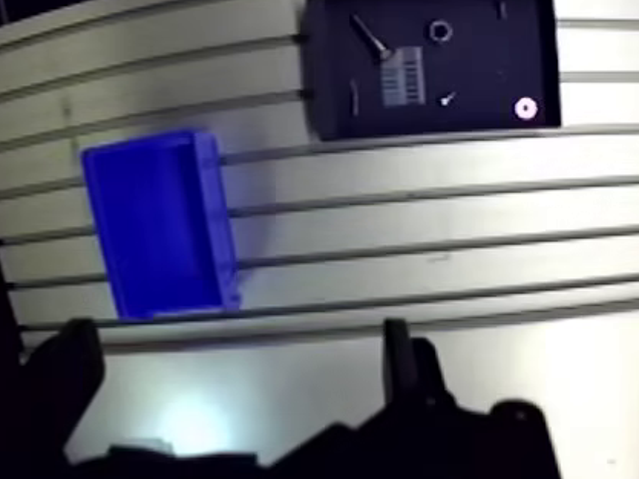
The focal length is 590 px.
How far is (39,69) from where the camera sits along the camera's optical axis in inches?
20.39

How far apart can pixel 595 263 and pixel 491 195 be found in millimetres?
129

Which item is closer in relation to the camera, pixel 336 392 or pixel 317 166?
pixel 317 166

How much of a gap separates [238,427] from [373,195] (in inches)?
11.00

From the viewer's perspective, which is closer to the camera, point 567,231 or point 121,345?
point 567,231

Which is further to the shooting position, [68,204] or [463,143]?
[68,204]

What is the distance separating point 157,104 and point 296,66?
0.438 feet

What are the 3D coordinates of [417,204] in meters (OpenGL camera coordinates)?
(0.089, 0.032, -0.528)

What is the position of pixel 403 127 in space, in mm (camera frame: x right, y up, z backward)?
(73, 98, -504)

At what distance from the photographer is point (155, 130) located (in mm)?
529

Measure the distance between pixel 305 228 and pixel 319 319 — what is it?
3.56 inches

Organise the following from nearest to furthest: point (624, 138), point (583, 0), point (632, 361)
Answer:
point (583, 0) → point (624, 138) → point (632, 361)

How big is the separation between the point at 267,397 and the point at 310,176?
226mm

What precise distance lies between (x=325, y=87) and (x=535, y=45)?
19.1 centimetres

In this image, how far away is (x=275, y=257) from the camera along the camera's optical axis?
55.1 cm

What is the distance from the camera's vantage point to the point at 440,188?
1.734 ft

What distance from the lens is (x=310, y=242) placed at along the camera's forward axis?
544mm

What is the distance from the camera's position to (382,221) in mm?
535

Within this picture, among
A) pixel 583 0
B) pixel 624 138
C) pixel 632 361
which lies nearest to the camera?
pixel 583 0

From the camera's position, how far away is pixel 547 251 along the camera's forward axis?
1.740 feet

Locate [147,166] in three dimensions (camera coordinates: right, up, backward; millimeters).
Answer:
(-160, 69, -531)

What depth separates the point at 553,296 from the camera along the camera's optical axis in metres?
0.542

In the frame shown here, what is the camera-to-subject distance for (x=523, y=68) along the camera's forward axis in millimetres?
482
